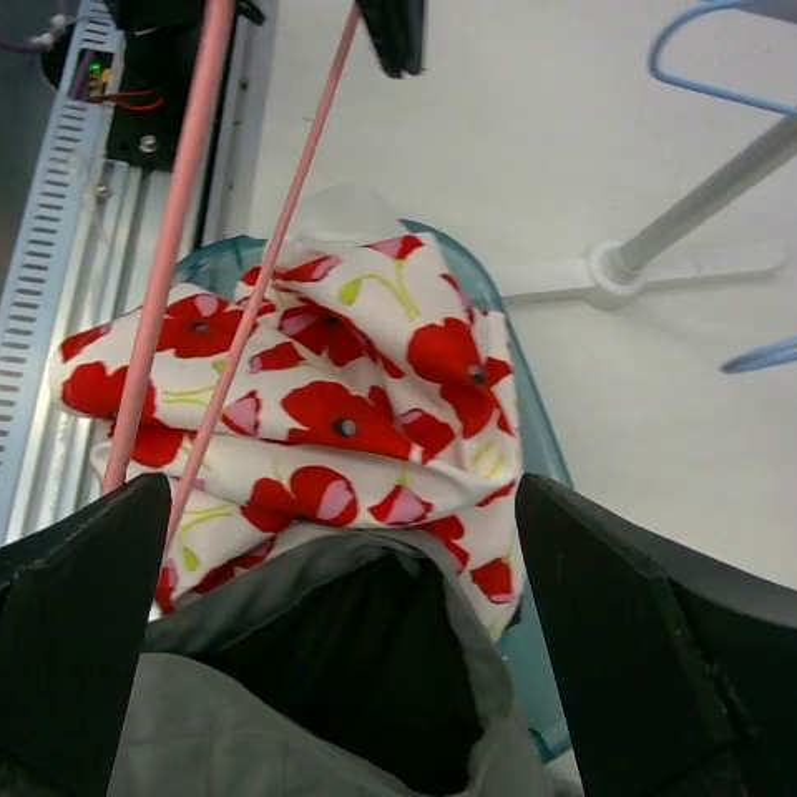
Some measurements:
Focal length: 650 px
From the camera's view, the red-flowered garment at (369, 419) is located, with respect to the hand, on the right.
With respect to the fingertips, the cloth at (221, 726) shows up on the left side of the frame.
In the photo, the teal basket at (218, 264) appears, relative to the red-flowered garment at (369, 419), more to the left.
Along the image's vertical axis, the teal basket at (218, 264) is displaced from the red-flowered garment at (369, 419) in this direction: up.
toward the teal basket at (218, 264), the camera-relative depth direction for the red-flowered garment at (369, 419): farther
